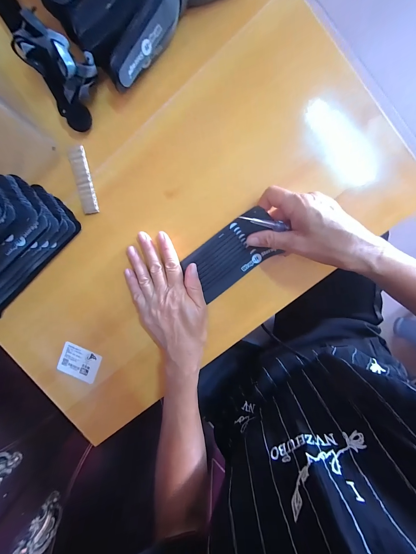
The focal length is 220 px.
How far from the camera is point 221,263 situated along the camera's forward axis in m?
0.292

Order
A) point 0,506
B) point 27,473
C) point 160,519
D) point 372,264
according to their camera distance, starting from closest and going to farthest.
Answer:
point 372,264, point 160,519, point 0,506, point 27,473

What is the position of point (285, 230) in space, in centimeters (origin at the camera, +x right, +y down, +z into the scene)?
(8.9, -5.3, 25.5)

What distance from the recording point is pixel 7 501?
33.8 centimetres

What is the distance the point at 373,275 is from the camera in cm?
21.5

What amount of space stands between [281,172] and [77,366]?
0.411 metres

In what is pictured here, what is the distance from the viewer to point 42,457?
39.4 cm

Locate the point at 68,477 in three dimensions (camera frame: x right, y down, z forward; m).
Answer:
(-0.264, 0.380, 0.419)

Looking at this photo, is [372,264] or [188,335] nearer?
[372,264]

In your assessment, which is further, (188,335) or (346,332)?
(346,332)

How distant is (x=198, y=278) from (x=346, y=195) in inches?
8.59

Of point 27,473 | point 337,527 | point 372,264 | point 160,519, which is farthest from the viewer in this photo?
point 27,473

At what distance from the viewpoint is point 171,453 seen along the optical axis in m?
0.278

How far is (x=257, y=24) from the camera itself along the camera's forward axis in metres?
0.257

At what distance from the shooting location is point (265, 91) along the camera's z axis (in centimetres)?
27.9

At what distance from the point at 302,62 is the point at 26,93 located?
33.8cm

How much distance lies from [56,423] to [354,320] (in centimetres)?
59.3

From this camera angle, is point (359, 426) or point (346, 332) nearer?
point (359, 426)

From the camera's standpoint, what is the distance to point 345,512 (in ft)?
0.488

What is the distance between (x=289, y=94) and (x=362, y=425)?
1.221 feet

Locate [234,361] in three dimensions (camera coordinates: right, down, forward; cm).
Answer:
(5.5, 17.4, 45.7)

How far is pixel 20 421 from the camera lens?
399mm

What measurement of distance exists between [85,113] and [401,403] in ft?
1.499
